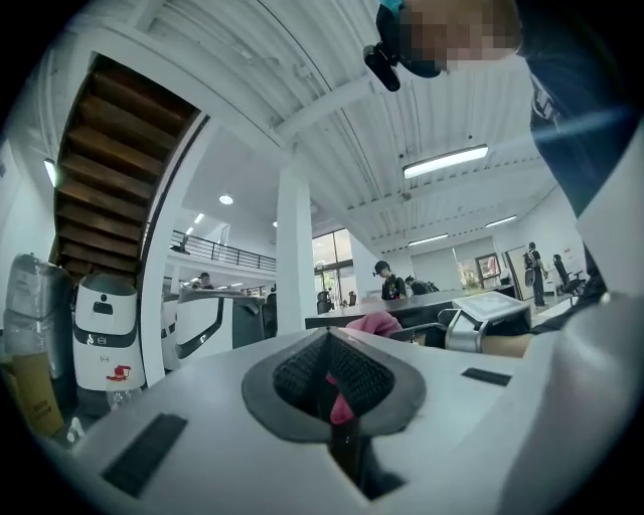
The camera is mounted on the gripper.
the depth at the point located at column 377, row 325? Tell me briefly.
Estimated at 0.6ft.
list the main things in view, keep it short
staircase, white robots, white column, ceiling lights, railing, people, cardboard box, pink item
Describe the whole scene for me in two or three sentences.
A fisheye view of a bright, white-walled indoor space with a high ceiling, a brown staircase on the left and an upper-level railing. White robot-like machines stand on the left, and several people are in the background. In the foreground is a pale device with a dark mesh-lined opening, and a person with a blurred face leans in from the upper right.
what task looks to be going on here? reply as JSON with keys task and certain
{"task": "person working with a hand-held or wrist-mounted device near a pink soft-looking item", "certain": false}
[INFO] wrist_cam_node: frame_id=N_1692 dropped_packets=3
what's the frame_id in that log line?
N_1692
